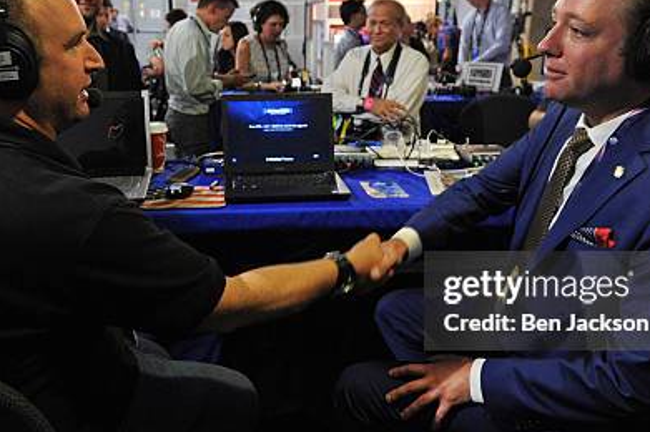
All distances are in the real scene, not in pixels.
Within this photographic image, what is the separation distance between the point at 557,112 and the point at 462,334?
2.28ft

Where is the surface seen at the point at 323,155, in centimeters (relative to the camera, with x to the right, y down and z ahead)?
(-1, -24, 225)

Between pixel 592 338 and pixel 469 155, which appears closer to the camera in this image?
pixel 592 338

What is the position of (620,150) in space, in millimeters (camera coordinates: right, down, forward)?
(655, -146, 1285)

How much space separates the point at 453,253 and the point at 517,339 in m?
0.64

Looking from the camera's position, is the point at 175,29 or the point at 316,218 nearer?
the point at 316,218

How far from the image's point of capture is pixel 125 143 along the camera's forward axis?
2231mm

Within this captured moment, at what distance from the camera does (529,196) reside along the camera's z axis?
5.31 feet

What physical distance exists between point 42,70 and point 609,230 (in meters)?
1.21

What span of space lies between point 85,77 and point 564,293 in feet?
3.84

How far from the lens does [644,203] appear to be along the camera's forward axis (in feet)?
3.89

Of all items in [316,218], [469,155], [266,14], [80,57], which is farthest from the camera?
[266,14]

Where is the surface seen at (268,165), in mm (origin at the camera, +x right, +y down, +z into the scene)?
(-215, -194, 2227)

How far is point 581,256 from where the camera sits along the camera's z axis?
4.24ft

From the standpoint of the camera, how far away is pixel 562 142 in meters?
1.58

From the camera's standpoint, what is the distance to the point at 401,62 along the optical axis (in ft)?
12.7

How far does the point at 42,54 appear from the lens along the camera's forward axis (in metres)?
1.16

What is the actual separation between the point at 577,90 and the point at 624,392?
2.20 feet

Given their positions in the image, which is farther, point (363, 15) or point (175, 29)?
point (363, 15)

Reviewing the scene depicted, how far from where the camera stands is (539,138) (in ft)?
5.49

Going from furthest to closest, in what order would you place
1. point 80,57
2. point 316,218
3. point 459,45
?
point 459,45 → point 316,218 → point 80,57

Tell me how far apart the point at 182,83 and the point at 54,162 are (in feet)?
11.6

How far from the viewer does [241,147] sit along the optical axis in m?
2.20
